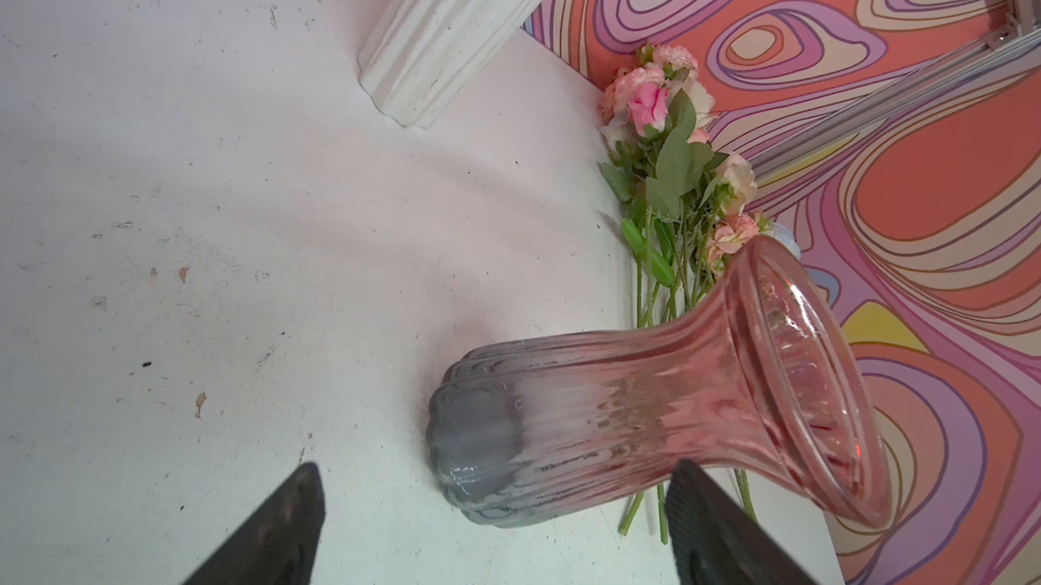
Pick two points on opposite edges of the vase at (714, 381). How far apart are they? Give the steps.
True size ≈ 21.0 cm
Edges: (443, 381), (861, 382)
Apparent size = sqrt((861 - 443)^2 + (382 - 381)^2) = 418 px
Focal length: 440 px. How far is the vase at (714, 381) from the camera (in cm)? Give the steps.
Distance from the camera = focal length * true size / apparent size = 440 * 21.0 / 418 = 22.1 cm
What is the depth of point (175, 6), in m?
0.282
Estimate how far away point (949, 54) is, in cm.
67.0
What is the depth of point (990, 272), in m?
0.590
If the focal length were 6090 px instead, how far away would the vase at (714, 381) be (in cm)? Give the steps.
Distance from the camera = focal length * true size / apparent size = 6090 * 21.0 / 418 = 306.0 cm
